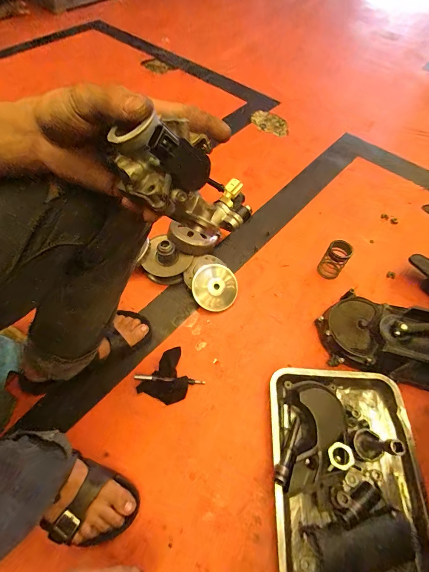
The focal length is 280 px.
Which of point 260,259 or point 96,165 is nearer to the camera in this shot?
point 96,165

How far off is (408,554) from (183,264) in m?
0.679

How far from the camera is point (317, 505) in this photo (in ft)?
1.615

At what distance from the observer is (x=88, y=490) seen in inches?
18.34

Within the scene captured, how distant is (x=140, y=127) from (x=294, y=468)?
558 millimetres

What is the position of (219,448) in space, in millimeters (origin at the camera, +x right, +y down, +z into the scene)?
(9, 315, 538)

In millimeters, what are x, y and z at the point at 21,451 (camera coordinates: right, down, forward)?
(-262, 225, 378)

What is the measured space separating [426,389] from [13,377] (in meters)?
0.877

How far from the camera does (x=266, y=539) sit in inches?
18.70

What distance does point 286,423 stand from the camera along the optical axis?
0.538 meters

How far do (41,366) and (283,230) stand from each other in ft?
2.199

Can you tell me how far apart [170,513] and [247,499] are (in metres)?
0.138

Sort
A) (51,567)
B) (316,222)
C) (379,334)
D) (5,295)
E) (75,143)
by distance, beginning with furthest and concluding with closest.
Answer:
(316,222)
(379,334)
(51,567)
(5,295)
(75,143)

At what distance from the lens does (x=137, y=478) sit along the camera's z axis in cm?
51.9

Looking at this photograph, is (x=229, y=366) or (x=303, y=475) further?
(x=229, y=366)

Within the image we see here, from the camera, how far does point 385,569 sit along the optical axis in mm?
453

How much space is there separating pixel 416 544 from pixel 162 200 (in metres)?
0.660

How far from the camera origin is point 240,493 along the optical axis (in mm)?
504

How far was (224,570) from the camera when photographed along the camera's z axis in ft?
1.499

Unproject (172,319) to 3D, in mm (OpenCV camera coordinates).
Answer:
(-102, 81, 680)

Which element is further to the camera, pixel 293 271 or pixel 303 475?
pixel 293 271

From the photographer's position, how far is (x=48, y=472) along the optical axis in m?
0.379

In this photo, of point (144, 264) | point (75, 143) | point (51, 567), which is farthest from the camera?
point (144, 264)
